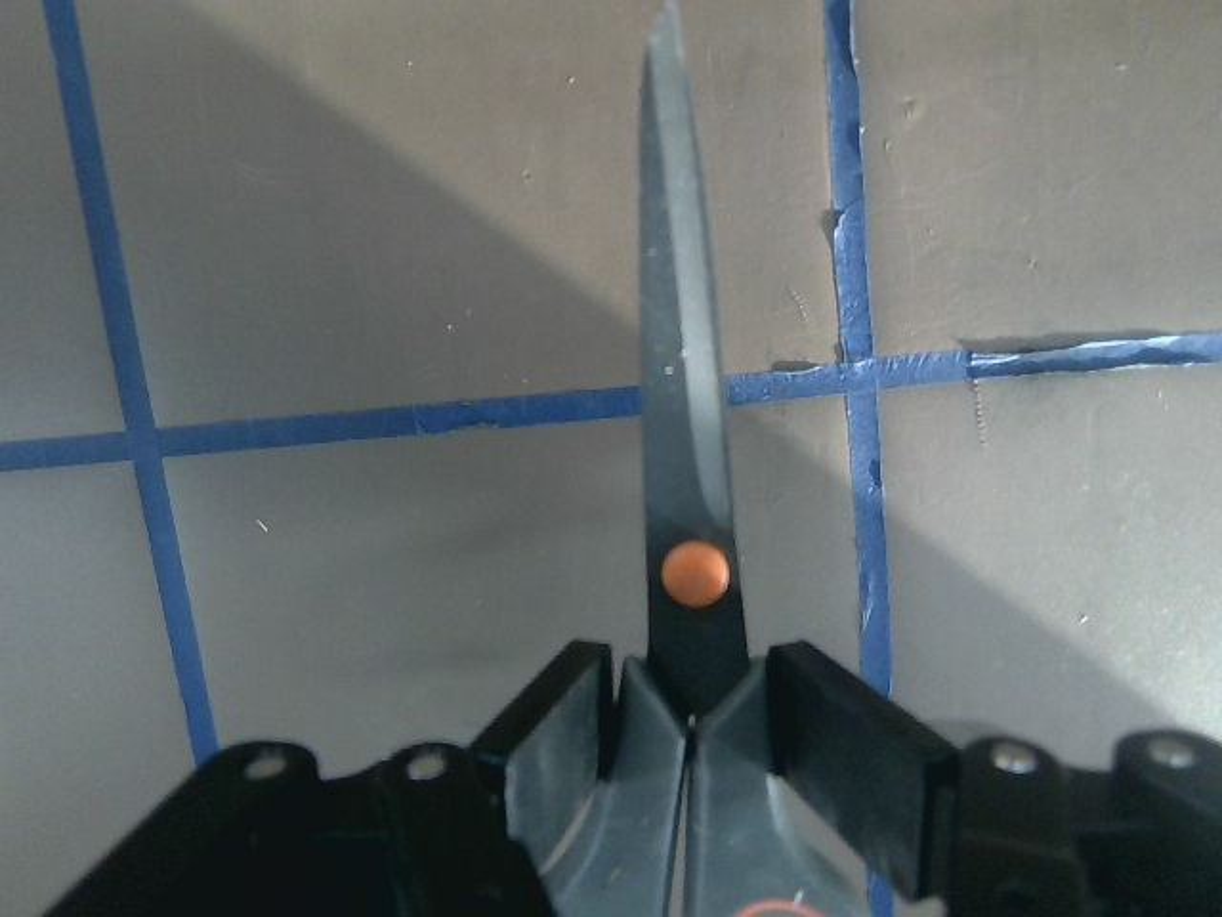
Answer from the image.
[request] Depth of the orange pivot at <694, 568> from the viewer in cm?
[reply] 14.1 centimeters
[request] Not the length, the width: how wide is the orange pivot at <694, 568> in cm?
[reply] 1.0 centimeters
